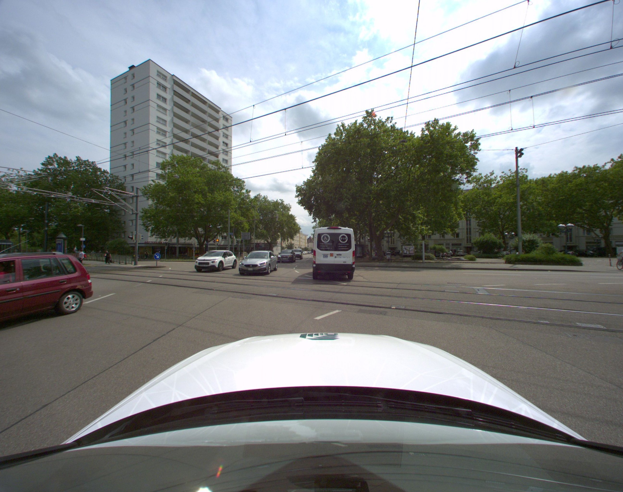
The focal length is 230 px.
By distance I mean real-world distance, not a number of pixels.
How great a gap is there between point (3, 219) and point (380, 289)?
69.3 metres

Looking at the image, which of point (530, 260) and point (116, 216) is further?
point (116, 216)

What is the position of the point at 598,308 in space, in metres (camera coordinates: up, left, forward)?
(-1.50, -6.71, 5.53)

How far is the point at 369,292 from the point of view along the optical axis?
25.8ft

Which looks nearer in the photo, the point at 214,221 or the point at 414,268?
the point at 414,268

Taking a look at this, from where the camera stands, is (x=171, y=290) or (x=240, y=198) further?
(x=240, y=198)

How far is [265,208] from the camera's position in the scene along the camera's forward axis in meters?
67.5

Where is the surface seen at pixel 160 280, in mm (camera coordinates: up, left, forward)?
(-1744, 7575, 11361)

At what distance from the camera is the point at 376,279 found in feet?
38.4

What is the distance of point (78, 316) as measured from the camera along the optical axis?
554 cm

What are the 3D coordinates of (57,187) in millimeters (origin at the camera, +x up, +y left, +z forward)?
(12396, 56377, 50935)

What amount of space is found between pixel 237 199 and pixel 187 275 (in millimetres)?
42101

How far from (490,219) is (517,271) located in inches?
1551

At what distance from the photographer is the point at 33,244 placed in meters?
70.2

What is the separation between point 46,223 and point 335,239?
216 ft

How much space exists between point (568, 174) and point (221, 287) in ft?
205

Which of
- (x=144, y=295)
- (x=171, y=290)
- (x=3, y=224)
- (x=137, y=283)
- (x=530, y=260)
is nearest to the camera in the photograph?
(x=144, y=295)

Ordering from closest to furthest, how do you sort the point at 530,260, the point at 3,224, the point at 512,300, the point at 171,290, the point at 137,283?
the point at 512,300 → the point at 171,290 → the point at 137,283 → the point at 530,260 → the point at 3,224

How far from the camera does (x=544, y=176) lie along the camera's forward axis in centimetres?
4452

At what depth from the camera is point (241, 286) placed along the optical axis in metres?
9.38

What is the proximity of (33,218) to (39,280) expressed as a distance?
6563 centimetres

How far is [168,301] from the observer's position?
6888mm

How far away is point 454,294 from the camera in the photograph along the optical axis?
7423 millimetres
